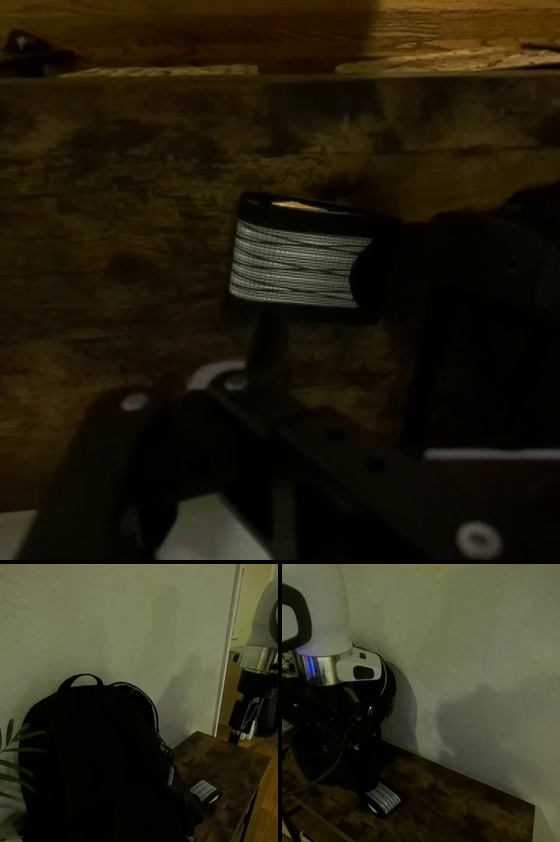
Any idea how far pixel (552, 24) is from the wallet at (301, 267) in inches? Answer in JSON.
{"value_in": 38.7}
In this picture, how far from the camera is pixel (356, 486) in inches? Answer in JSON.
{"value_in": 3.1}
What's the depth of the wallet at (301, 267) in this frame in inches? Answer in JSON.
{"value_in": 16.8}
Camera distance of pixel (552, 24) in inches? Answer in JSON.
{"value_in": 42.8}
How far apart, point to point, are pixel (204, 131) and pixel (356, 486) in inches? Answer in JSON.
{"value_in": 13.9}
Going by depth from the camera, is pixel (173, 372) the nearer one relative to pixel (227, 55)? Answer in JSON.
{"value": true}
Judging by depth only, is pixel (204, 131) nearer to the viewer than pixel (524, 472)? Answer in JSON.
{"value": false}
For the log: distance between pixel (524, 472) and pixel (173, 372) in inches? Answer in JSON.
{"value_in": 15.7}
